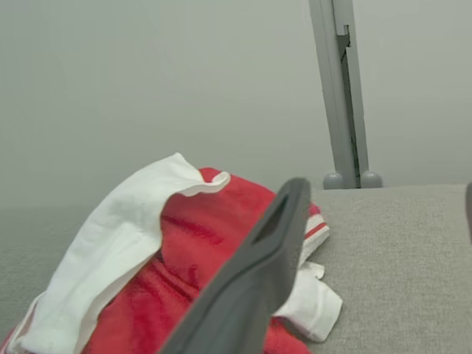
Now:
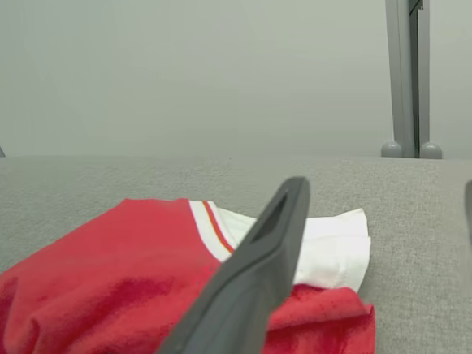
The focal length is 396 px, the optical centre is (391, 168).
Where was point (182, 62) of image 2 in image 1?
[115, 106]
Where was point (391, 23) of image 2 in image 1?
[322, 61]
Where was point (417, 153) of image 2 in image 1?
[358, 182]
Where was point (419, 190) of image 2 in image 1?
[344, 220]
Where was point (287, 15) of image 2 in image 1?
[220, 56]
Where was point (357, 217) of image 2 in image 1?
hidden
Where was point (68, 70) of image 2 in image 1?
out of view
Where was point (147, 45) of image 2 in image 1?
[78, 91]
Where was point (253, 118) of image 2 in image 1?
[193, 158]
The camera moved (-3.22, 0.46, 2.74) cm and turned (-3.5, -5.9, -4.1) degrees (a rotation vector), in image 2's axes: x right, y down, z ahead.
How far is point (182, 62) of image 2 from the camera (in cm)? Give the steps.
In image 1: (115, 106)
Lens distortion: small
With the camera's turn undone = (115, 106) rotated by (3.5, 5.9, 4.1) degrees = (174, 68)
Shift in x = 174 - 182 = -8 px, too small to triangulate
Depth ≈ 71.1 cm
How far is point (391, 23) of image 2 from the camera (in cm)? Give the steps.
In image 1: (322, 61)
Lens distortion: small
With the camera's turn undone = (322, 61) rotated by (3.5, 5.9, 4.1) degrees = (371, 33)
Shift in x = 371 - 391 = -20 px
Pixels from centre = 371 - 391 = -20 px
Depth = (focal length * move right - pixels from centre * move ahead) / shift = (396 * (-3.22) - (-20) * 2.74) / (-20) = (-1275.12 - (-54.8)) / (-20) = -1220.32 / (-20) = 61.0 cm
